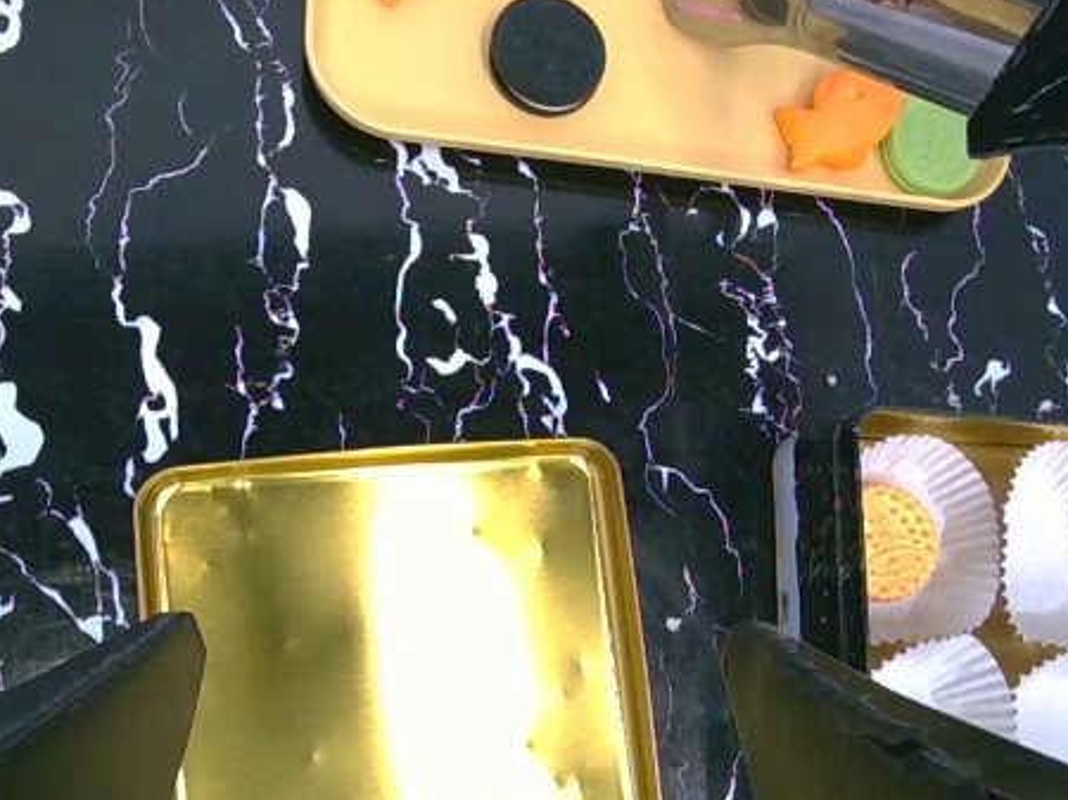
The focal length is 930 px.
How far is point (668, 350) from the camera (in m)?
0.373
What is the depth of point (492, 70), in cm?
36.1
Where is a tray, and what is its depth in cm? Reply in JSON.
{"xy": [421, 767], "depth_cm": 33.3}
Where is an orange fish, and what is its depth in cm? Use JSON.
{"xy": [855, 110], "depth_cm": 38.3}
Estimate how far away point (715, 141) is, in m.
0.385
